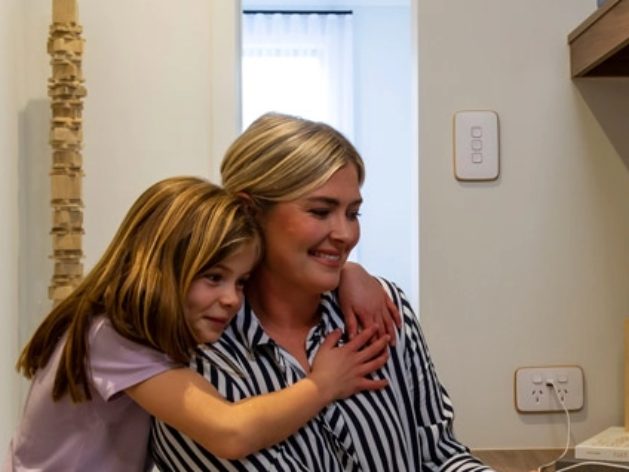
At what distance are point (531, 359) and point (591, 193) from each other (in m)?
0.36

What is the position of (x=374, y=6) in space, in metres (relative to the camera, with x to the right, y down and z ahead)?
(0.35, -1.34, 6.18)

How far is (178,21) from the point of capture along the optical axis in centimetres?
296

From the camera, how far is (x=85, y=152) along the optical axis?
2.93 meters

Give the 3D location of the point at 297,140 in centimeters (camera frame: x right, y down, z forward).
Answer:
(-2, -13, 146)

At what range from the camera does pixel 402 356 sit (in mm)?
1549

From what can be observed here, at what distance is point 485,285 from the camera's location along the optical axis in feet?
6.87

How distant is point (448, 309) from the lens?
209 centimetres

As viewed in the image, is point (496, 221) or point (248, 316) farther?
point (496, 221)

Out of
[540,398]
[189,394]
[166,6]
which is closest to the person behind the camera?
[189,394]

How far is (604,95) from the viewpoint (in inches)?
82.6

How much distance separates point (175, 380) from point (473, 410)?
94 cm

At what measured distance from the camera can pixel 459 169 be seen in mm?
2088

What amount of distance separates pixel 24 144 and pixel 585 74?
1.57m

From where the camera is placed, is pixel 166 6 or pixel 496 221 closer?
pixel 496 221

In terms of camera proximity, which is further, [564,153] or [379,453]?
[564,153]

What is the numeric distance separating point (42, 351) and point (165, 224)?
255 mm

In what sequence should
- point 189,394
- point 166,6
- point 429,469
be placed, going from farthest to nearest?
point 166,6 > point 429,469 > point 189,394

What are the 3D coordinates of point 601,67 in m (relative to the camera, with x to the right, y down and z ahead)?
(0.57, -0.33, 2.04)

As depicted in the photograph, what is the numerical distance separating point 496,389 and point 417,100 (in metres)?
0.61

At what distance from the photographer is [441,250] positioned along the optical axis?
2091 millimetres

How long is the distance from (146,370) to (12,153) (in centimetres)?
167

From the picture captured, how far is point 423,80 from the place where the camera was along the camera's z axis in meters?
2.10
